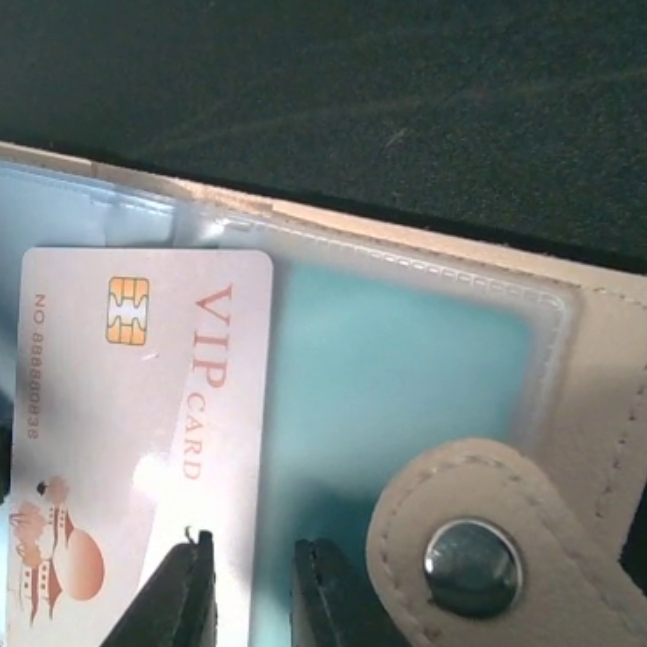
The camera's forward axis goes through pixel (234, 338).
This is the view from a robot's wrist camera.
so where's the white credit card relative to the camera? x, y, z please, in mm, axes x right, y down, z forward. (-15, 0, 115)
